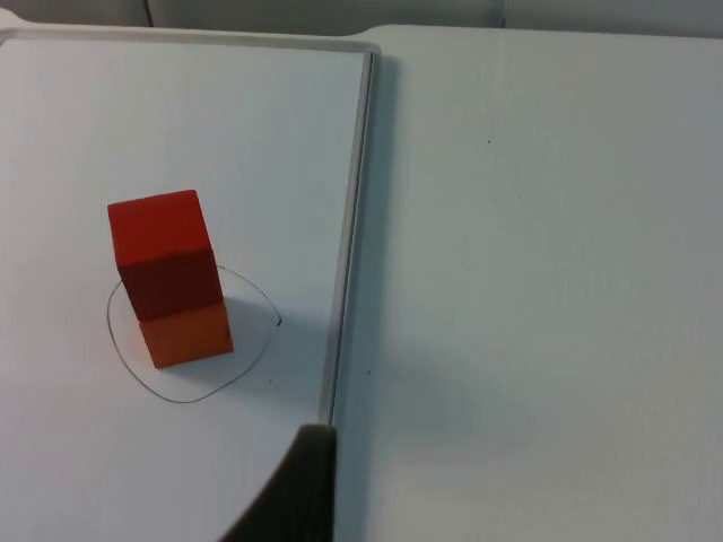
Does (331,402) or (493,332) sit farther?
(493,332)

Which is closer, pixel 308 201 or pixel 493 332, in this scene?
pixel 493 332

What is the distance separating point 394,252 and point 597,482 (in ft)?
0.686

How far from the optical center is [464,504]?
0.382 meters

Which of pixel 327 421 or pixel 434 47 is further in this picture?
pixel 434 47

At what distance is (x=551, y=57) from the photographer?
0.671 m

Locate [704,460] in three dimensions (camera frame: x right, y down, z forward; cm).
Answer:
(19.6, 9.7, 39.7)

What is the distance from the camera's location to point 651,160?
0.567 meters

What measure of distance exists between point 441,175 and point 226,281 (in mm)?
199

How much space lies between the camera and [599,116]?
0.606 meters

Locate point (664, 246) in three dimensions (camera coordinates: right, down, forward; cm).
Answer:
(22.1, -3.2, 50.5)

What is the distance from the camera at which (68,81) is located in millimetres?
638

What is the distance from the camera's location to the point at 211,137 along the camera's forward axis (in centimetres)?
58.5

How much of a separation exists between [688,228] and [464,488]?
275mm

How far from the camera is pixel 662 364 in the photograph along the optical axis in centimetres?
43.9

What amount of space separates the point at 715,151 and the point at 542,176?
0.488 ft

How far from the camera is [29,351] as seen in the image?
1.456 feet
